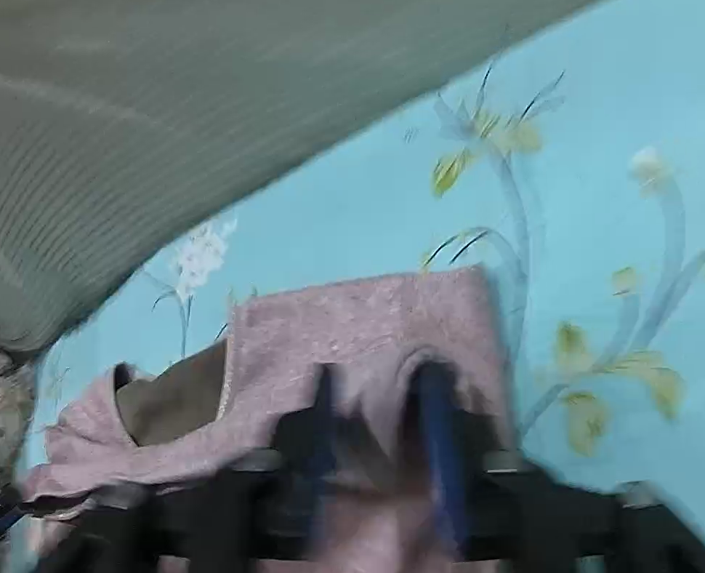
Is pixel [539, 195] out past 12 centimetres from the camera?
Yes
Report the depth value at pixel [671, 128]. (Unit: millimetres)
Somewhere near 168 millimetres.
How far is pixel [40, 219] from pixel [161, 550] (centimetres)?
Close to 46 centimetres.
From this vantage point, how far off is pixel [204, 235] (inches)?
Maybe 16 inches.
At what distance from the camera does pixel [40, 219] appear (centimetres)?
I'd say 39 centimetres.
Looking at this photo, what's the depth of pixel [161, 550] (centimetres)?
7 centimetres.
